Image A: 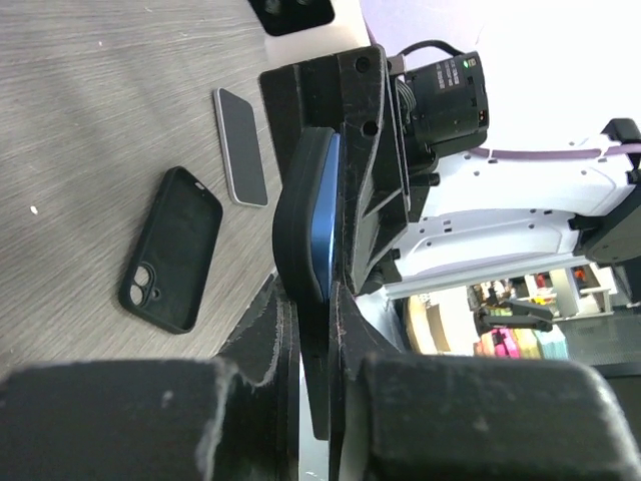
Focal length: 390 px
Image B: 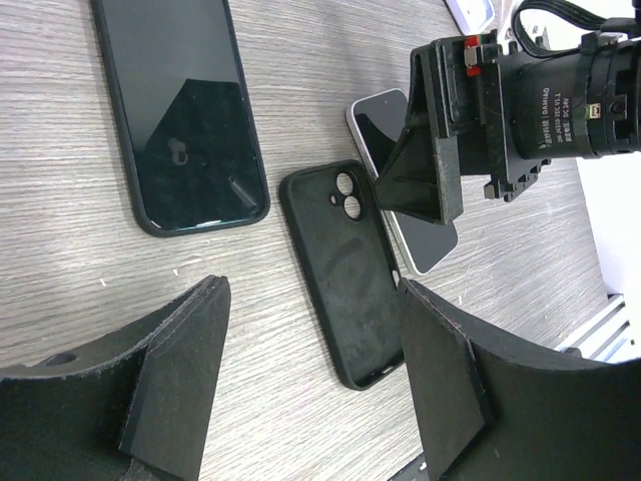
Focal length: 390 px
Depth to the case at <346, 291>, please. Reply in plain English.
Around 270 millimeters.
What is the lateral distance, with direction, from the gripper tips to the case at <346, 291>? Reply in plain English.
Should be 21 millimeters right.
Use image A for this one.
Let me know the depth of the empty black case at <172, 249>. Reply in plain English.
The camera is 355 millimeters from the empty black case at <172, 249>.
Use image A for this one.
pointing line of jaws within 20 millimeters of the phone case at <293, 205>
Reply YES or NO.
NO.
